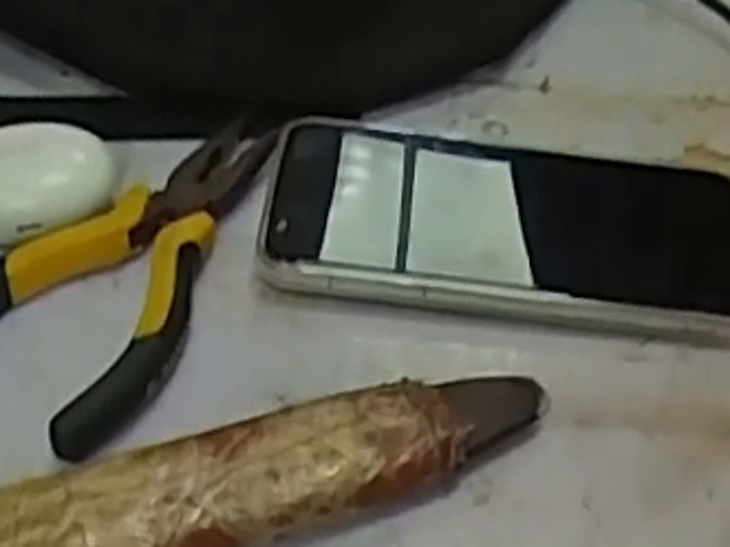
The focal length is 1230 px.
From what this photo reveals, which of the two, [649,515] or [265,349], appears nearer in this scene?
[649,515]

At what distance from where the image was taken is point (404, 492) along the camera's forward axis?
13.42 inches

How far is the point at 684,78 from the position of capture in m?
0.506

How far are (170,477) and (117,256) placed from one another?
104 mm

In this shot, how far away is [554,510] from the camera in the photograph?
0.349 metres

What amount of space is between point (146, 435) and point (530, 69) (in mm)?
232

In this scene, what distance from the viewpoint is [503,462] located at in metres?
0.358

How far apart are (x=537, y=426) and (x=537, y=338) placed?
1.47 inches

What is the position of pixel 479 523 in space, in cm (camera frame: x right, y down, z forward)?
(3.2, 7.1, 34.4)

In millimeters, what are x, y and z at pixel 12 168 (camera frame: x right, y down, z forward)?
(-118, -35, 411)

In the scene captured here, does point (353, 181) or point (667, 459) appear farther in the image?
point (353, 181)

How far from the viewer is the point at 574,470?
0.359 m

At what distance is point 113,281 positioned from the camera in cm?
40.4

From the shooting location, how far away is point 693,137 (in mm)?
479

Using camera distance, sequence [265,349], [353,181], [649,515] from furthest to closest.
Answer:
[353,181], [265,349], [649,515]

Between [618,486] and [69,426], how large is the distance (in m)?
0.159

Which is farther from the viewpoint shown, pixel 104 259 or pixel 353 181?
pixel 353 181

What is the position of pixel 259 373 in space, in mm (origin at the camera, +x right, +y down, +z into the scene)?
(-33, 31, 378)

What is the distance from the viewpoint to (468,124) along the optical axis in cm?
47.5

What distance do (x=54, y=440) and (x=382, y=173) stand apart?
0.520ft

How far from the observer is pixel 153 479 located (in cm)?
32.7

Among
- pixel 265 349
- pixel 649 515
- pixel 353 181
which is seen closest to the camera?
pixel 649 515
